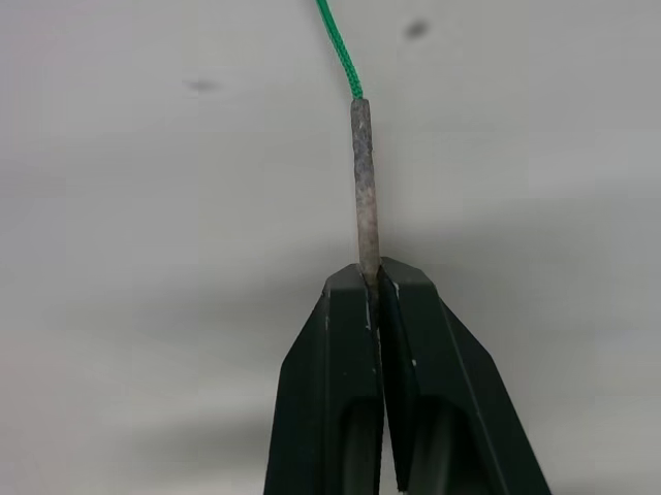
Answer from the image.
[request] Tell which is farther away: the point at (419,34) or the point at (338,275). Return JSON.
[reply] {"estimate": "point at (419,34)"}
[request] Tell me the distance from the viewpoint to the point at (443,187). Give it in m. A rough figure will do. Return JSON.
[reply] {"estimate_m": 0.10}
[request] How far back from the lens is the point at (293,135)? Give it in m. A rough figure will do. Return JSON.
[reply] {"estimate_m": 0.10}
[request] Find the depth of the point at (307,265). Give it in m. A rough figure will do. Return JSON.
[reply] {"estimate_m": 0.10}
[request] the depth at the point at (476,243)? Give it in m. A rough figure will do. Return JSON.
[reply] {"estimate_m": 0.10}
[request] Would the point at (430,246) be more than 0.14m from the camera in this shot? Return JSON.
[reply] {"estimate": false}
